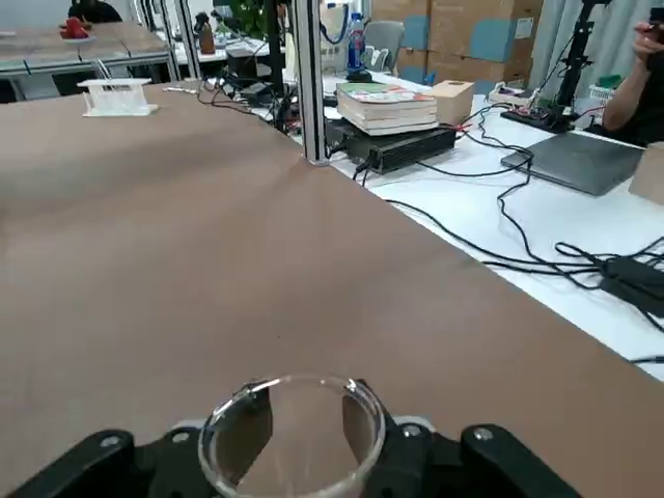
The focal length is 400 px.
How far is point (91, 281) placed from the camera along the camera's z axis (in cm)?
57.7

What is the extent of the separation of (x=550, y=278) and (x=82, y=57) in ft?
8.204

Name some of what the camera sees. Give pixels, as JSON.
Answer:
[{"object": "beaker", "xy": [293, 445]}]

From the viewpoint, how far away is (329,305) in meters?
0.519

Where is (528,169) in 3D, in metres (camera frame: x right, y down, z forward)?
(0.416, -0.173, 0.852)

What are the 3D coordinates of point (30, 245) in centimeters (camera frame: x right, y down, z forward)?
(-50.7, -0.9, 66.7)

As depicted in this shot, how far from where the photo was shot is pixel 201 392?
0.413m

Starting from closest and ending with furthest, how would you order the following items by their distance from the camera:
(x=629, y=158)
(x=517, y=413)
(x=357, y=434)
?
(x=357, y=434) < (x=517, y=413) < (x=629, y=158)

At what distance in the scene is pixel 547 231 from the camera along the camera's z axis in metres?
0.657

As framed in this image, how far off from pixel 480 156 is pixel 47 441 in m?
0.923

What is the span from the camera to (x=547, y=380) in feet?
1.348

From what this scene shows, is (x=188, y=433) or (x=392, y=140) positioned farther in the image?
(x=392, y=140)

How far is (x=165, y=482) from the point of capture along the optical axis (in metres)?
0.084

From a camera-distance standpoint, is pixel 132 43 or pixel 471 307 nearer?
pixel 471 307

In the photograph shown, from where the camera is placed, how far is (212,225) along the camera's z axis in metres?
0.699

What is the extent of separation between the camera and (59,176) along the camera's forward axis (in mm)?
913

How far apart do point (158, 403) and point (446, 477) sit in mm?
384

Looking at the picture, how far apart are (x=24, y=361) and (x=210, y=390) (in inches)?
9.04
